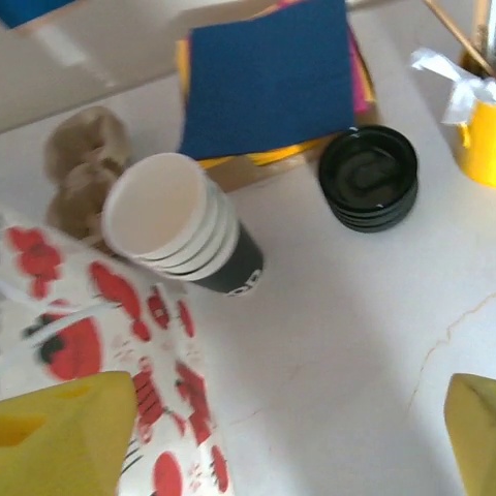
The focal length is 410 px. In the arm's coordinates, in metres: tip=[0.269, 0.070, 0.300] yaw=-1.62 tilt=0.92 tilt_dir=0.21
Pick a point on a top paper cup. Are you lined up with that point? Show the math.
Top paper cup: pixel (153, 204)
Spot straight below the gripper: (397, 417)
Offset right in the image: about -0.150 m
Offset up in the image: about 0.144 m
Image right, in the arm's axes = (cos(yaw), sin(yaw)) = (cos(-1.62), sin(-1.62)) = (-0.049, -0.999)
Image up, in the arm's axes = (-sin(yaw), cos(yaw)) = (0.999, -0.049)
Move = offset right * image right + offset up * image up = -0.150 * (-0.049, -0.999) + 0.144 * (0.999, -0.049) = (0.151, 0.143) m
New position = tip + move = (0.269, 0.070) + (0.151, 0.143) = (0.420, 0.213) m
Length of the move = sqrt(0.151^2 + 0.143^2) = 0.208 m
Lined up (within 0.02 m)? 0.208 >= 0.02, so no
